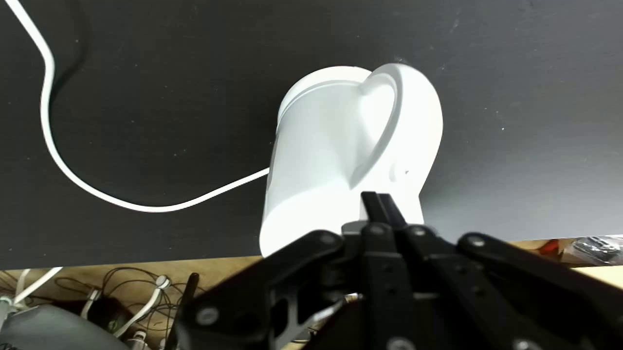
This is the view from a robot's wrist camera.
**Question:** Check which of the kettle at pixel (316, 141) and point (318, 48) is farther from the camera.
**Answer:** point (318, 48)

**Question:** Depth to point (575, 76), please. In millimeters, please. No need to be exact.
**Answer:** around 356 mm

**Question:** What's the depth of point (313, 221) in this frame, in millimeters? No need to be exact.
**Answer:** around 242 mm

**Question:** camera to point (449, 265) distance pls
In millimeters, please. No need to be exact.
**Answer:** around 100 mm

